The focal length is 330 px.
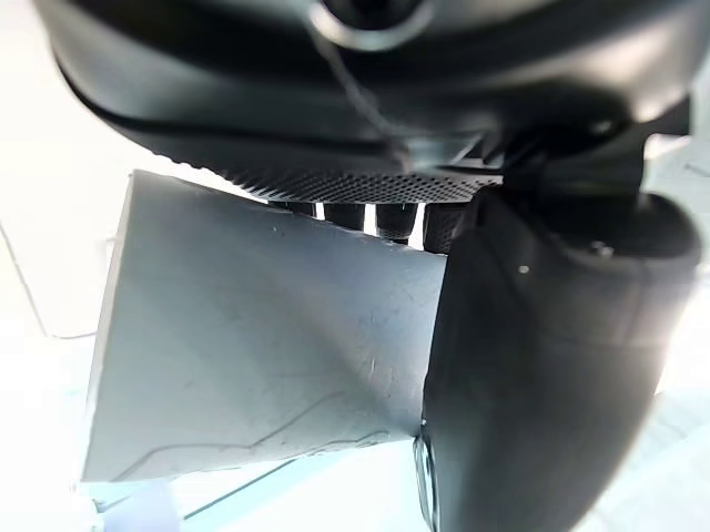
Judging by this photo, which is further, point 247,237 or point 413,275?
point 413,275

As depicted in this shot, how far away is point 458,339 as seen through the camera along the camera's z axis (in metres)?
0.06

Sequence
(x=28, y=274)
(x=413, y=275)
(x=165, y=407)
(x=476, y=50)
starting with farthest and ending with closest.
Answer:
(x=28, y=274) → (x=413, y=275) → (x=165, y=407) → (x=476, y=50)

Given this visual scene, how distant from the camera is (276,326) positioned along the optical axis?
0.07 metres

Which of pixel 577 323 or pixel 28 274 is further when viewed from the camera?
pixel 28 274

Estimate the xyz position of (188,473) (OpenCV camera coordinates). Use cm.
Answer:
(-3.4, 3.6, 6.2)

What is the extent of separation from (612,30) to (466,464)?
69 mm

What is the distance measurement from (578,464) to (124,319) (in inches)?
3.24

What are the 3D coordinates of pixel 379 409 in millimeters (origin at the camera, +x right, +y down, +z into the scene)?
(3, 31, 83)

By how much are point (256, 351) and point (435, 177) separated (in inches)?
2.02

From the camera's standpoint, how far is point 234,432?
0.219ft

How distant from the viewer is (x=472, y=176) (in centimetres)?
6.4

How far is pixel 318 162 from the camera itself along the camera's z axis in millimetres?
61

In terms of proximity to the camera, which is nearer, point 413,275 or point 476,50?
point 476,50

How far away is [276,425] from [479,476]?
0.04 meters

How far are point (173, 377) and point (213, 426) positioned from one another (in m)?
0.01

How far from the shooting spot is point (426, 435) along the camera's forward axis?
79mm

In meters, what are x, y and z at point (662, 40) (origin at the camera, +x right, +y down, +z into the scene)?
(0.033, -0.027, 0.036)

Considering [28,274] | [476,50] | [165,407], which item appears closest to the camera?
[476,50]

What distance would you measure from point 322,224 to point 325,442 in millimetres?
52

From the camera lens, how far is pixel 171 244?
65mm

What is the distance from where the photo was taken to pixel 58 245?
0.75 metres

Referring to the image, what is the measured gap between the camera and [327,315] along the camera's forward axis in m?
0.08
